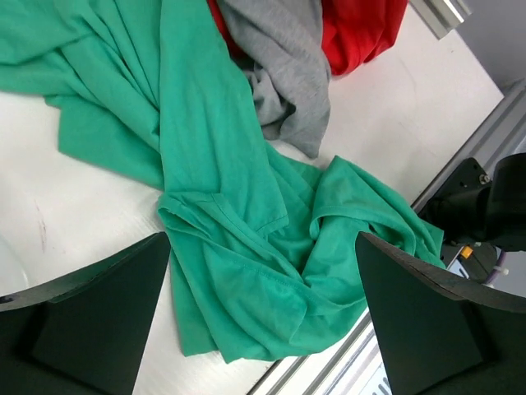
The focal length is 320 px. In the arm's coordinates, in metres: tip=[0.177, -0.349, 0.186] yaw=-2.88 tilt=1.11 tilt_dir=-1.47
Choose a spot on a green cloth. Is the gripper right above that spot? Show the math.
Green cloth: pixel (264, 225)
Where the gripper would land: (214, 253)
Error right in the picture ≈ 0.046 m
Error up in the picture ≈ 0.026 m
Picture right, in the arm's axes = (cos(yaw), sin(yaw)) = (cos(-2.88), sin(-2.88)) = (-0.966, -0.259)
Picture up, in the arm's axes = (-sin(yaw), cos(yaw)) = (0.259, -0.966)
Move = error right × picture right + error up × picture up = 0.046 × (-0.966, -0.259) + 0.026 × (0.259, -0.966) = (-0.038, -0.037) m
Goal = tip + move = (0.177, -0.349) + (-0.038, -0.037) = (0.139, -0.386) m
Length of the move = √((-0.038)² + (-0.037)²) = 0.053 m
Lined up (within 0.02 m)? 0.053 ≥ 0.02, so no
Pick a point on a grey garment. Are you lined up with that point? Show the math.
Grey garment: pixel (278, 32)
Where the gripper would land: (214, 253)
Error right in the picture ≈ 0.050 m
Error up in the picture ≈ 0.209 m
Picture right, in the arm's axes = (cos(yaw), sin(yaw)) = (cos(-2.88), sin(-2.88)) = (-0.966, -0.259)
Picture up, in the arm's axes = (-sin(yaw), cos(yaw)) = (0.259, -0.966)
Move = error right × picture right + error up × picture up = 0.050 × (-0.966, -0.259) + 0.209 × (0.259, -0.966) = (0.006, -0.215) m
Goal = tip + move = (0.177, -0.349) + (0.006, -0.215) = (0.183, -0.564) m
Length of the move = √(0.006² + (-0.215)²) = 0.215 m
Lined up (within 0.02 m)? 0.215 ≥ 0.02, so no
